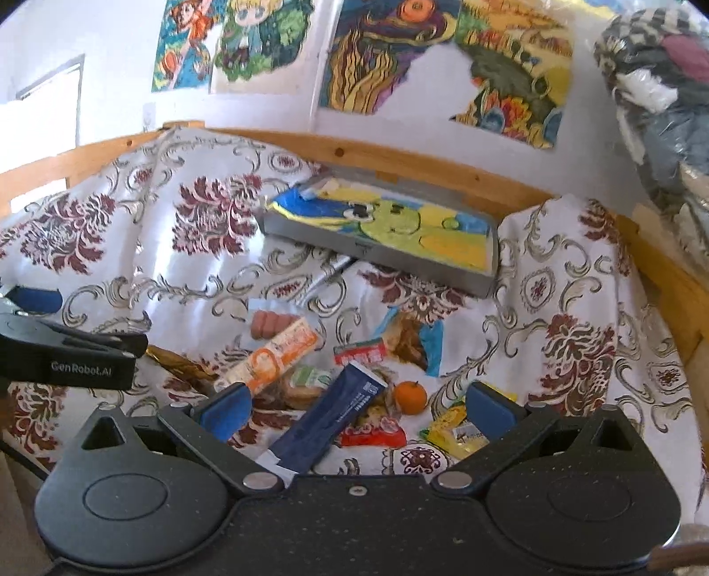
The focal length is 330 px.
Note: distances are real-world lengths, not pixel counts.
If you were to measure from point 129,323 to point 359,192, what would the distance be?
499 mm

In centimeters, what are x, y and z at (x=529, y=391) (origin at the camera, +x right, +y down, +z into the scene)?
(18.9, 9.5, 32.3)

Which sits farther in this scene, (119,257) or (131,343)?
(119,257)

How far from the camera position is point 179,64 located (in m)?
0.643

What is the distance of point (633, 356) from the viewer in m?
0.294

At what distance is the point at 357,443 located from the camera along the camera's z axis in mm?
281

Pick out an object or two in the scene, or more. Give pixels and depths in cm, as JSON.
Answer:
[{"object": "navy packet", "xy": [330, 426], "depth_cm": 27.4}, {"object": "small orange", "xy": [410, 398], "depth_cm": 32.1}, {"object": "red-and-white packet", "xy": [361, 350], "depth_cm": 39.2}, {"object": "blue-edged biscuit pack", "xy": [414, 341], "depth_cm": 38.7}, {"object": "red packet", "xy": [377, 437], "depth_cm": 28.9}, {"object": "yellow packet", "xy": [457, 432], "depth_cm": 27.9}]

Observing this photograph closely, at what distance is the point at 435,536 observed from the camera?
4.2 cm

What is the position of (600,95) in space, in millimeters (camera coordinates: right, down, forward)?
(539, -468, 474)

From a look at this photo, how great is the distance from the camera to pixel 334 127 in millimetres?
676

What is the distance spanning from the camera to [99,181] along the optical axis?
41.1cm

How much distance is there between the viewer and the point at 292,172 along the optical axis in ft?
1.910

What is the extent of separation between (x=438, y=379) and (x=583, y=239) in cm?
31.0

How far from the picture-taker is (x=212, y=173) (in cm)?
50.8

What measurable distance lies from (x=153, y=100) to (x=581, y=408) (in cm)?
118.3

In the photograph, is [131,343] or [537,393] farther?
[537,393]

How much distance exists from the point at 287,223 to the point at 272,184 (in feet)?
0.387

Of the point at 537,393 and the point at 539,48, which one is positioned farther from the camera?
the point at 539,48
